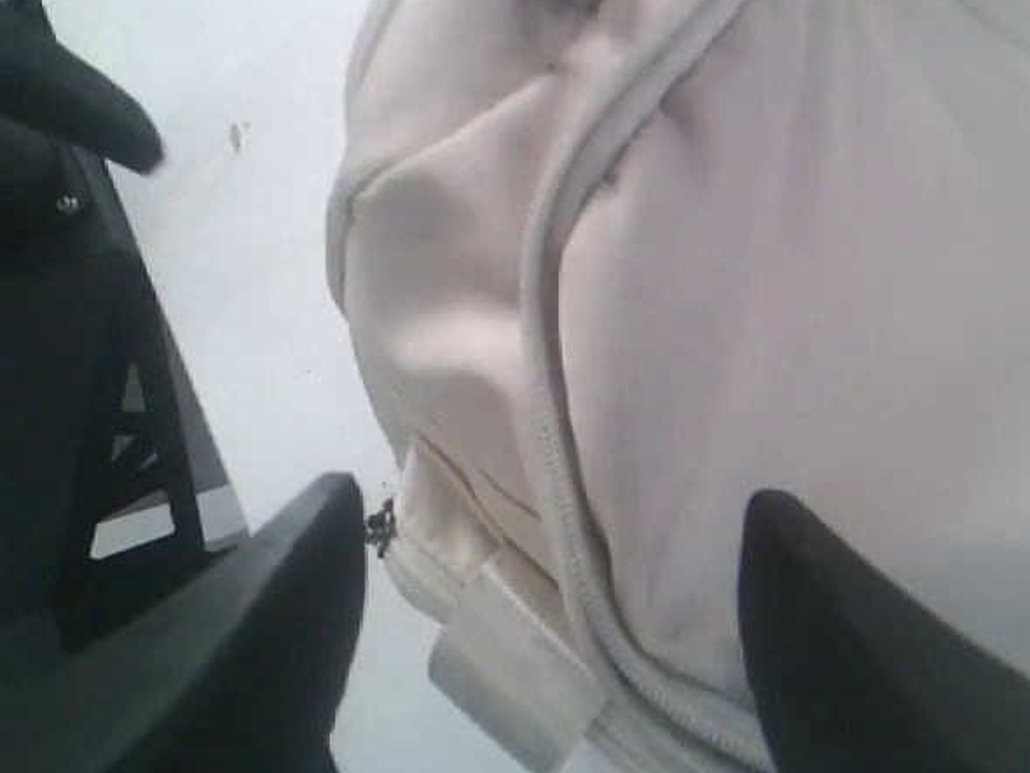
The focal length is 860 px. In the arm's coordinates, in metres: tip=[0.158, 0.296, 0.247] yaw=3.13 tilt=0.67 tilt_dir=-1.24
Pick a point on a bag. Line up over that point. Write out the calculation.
Bag: at (711, 220)
Where the gripper would land: (626, 554)
Offset right in the picture ≈ 0.019 m
Offset up in the picture ≈ 0.081 m
Picture right, in the arm's axes = (cos(yaw), sin(yaw)) = (cos(3.13), sin(3.13)) = (-1.000, 0.012)
Picture up, in the arm's axes = (-sin(yaw), cos(yaw)) = (-0.012, -1.000)
Move = offset right · picture right + offset up · picture up = 0.019 · (-1.000, 0.012) + 0.081 · (-0.012, -1.000) = (-0.020, -0.081) m
Goal = tip + move = (0.158, 0.296) + (-0.020, -0.081) = (0.138, 0.215) m
Distance to move = √((-0.020)² + (-0.081)²) = 0.083 m
Lined up to begin with (within 0.02 m)? 0.083 ≥ 0.02, so no
